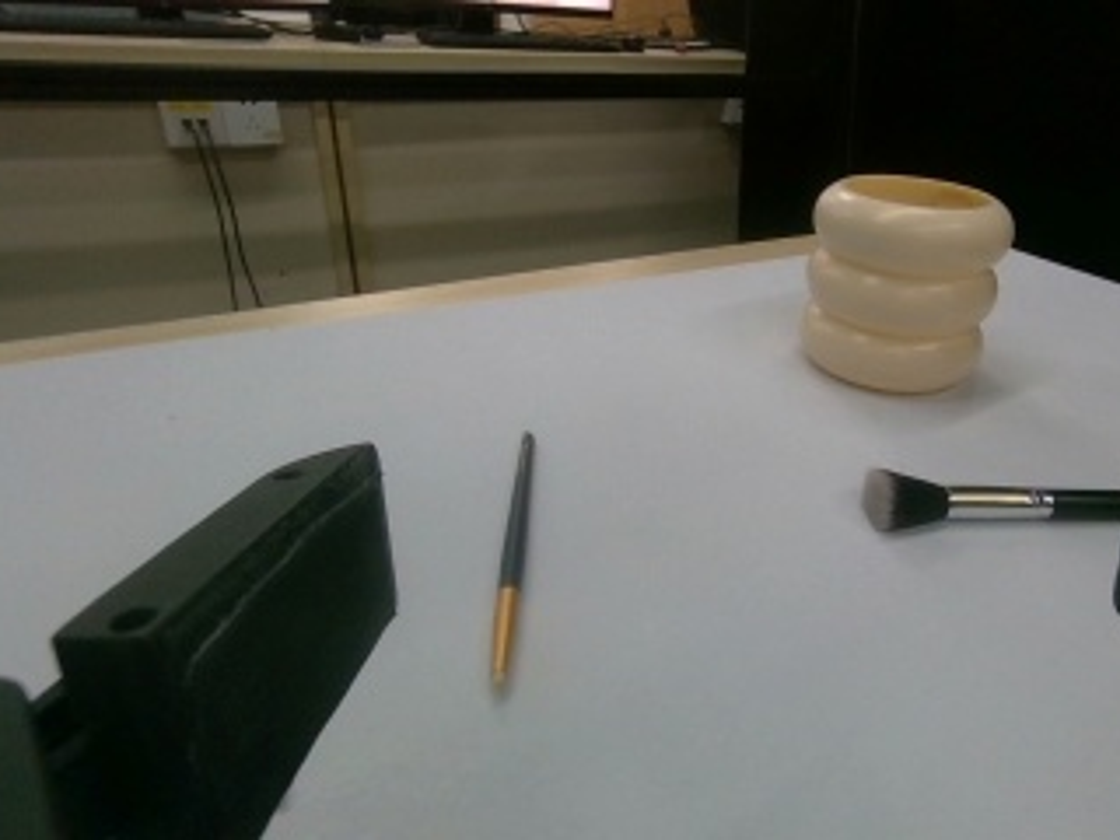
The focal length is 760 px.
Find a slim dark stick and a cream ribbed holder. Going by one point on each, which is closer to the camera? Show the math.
Slim dark stick: pixel (512, 558), depth ≈ 26.0 cm
Cream ribbed holder: pixel (915, 236), depth ≈ 36.1 cm
Comparison: 26.0 < 36.1
Closer to the camera: slim dark stick
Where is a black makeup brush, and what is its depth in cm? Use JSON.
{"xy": [904, 502], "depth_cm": 29.3}
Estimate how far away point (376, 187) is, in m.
1.468
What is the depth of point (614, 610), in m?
0.250
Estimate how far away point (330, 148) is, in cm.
138.9
